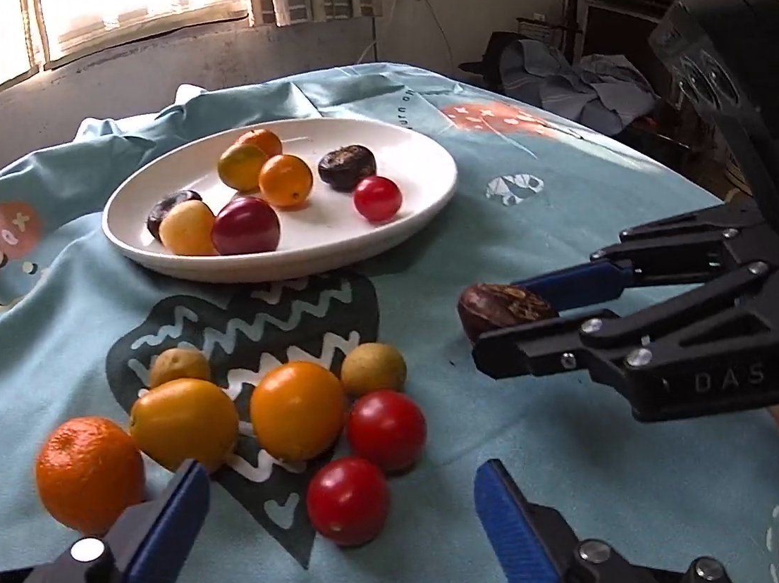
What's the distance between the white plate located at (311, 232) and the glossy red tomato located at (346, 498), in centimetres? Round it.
19 cm.
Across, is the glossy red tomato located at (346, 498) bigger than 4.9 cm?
No.
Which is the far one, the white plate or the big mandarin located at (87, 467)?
The white plate.
